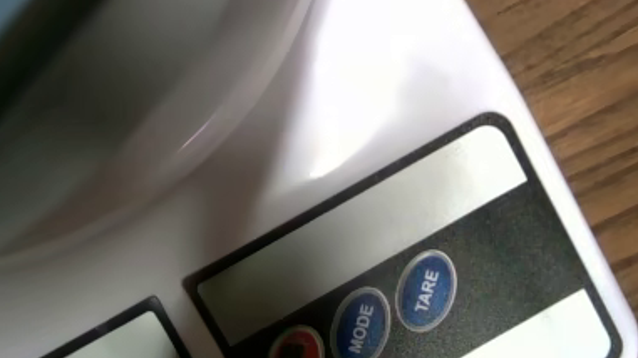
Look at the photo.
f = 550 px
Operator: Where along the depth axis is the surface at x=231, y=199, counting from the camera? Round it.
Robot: 0.10 meters
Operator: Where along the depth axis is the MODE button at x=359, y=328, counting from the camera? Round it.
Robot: 0.10 meters
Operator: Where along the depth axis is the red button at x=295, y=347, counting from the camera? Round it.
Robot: 0.10 meters
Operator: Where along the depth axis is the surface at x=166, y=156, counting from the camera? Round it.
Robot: 0.10 meters
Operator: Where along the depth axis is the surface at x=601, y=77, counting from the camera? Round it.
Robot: 0.13 meters
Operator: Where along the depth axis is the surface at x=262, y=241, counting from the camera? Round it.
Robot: 0.10 meters
